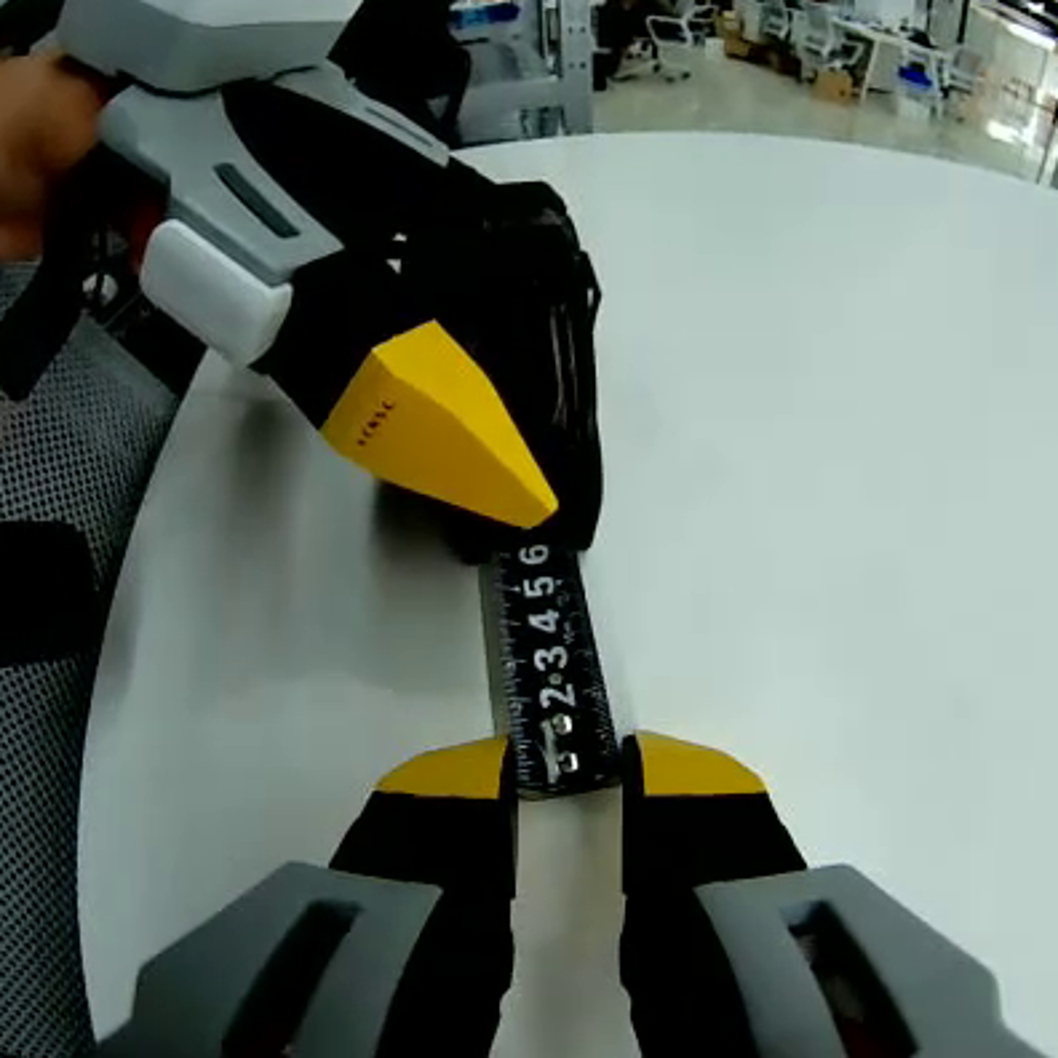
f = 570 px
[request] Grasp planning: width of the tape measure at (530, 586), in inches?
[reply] 0.8 inches
